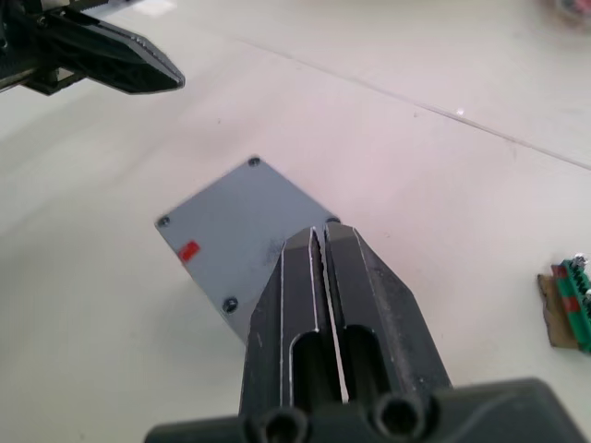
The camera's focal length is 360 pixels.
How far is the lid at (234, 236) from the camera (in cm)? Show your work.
True size ≈ 6.6 cm
Opposite edges: (198, 284), (282, 175)
Size in pixels = √((282 - 198)² + (284 - 175)²) = 138 px
Distance = focal length · true size / size in pixels = 360 · 6.6 / 138 = 17.2 cm
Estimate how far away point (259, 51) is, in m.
0.38
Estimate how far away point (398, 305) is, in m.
0.07
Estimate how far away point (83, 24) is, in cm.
17.5
